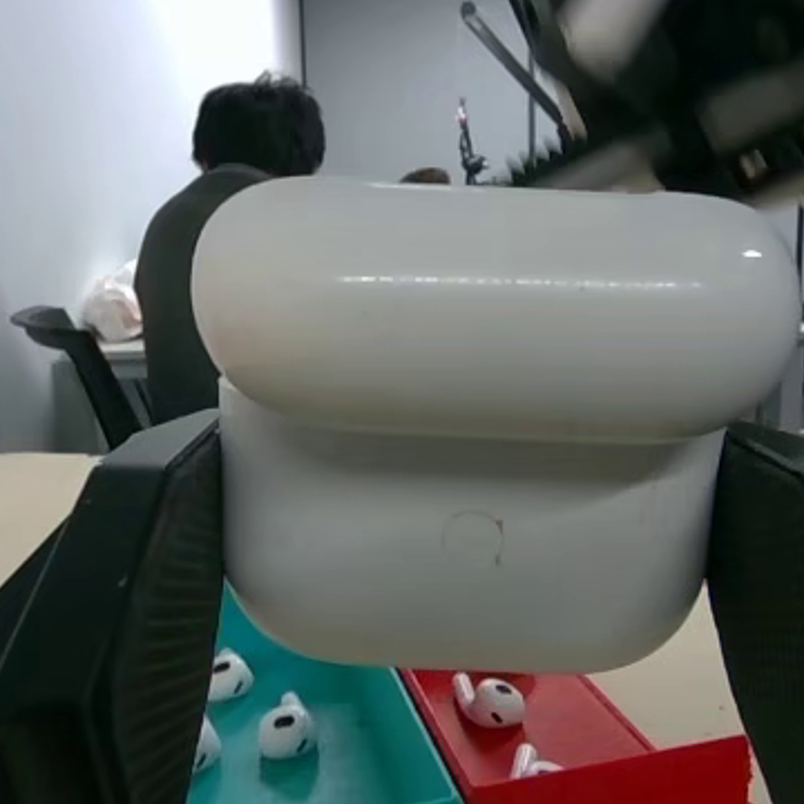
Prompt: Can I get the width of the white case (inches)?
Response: 2.0 inches

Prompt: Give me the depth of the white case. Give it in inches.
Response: 3.3 inches

